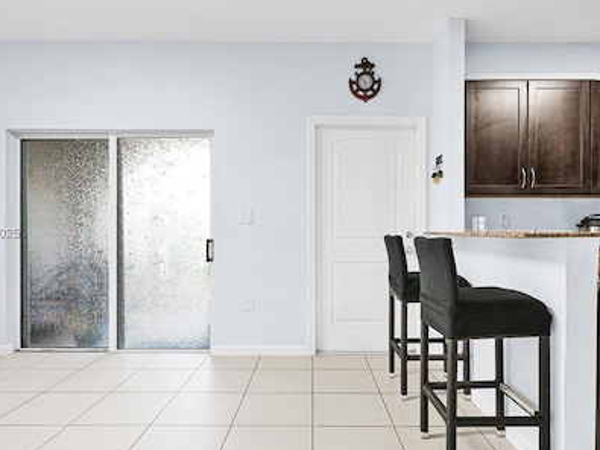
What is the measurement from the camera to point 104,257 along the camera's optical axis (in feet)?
15.0

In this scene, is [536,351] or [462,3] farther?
[462,3]

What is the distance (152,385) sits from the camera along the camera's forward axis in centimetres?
361

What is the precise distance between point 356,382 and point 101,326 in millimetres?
2356

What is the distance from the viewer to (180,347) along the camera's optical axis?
4.58 meters

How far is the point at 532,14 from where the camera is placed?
385 cm

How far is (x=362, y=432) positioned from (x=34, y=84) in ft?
12.8

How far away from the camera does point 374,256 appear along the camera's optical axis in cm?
453

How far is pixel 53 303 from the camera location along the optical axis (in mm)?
4605

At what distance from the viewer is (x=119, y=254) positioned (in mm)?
4564

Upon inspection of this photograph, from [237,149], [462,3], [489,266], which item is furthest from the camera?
[237,149]

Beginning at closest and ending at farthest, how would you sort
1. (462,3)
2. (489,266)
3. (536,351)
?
(536,351) → (489,266) → (462,3)

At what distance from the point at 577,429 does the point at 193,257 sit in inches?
129

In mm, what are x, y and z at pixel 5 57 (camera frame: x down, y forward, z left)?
(-1432, 4514, 2514)

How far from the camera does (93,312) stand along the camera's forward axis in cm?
459

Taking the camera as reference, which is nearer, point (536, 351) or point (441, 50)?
point (536, 351)

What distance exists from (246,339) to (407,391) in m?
1.57

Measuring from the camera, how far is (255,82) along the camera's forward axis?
448 cm

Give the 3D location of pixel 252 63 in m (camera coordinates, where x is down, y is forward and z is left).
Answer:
(-1.38, 4.48, 0.40)

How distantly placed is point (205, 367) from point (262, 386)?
721 mm

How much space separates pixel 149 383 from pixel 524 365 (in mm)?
2474

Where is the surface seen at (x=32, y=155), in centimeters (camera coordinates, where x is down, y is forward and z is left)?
(-61, 465, 236)

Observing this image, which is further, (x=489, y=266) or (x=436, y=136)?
(x=436, y=136)
